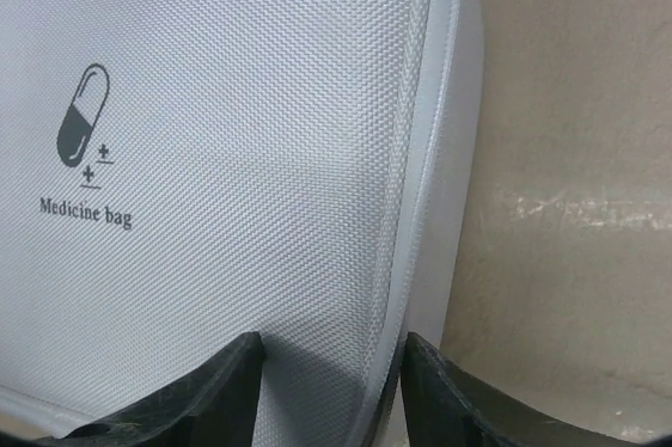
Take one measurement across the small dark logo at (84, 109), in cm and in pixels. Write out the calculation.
Physical span: about 3.8 cm
Edges: (63, 162), (102, 66)
Span in pixels = sqrt((102 - 63)^2 + (162 - 66)^2) = 104 px
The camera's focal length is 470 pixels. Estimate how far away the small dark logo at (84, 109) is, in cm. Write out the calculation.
Distance = focal length * physical span / span in pixels = 470 * 3.8 / 104 = 17.2 cm
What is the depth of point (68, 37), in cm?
16.7
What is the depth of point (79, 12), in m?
0.164
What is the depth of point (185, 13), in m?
0.147
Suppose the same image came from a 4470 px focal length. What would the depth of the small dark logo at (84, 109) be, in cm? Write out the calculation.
Distance = focal length * physical span / span in pixels = 4470 * 3.8 / 104 = 163.3 cm
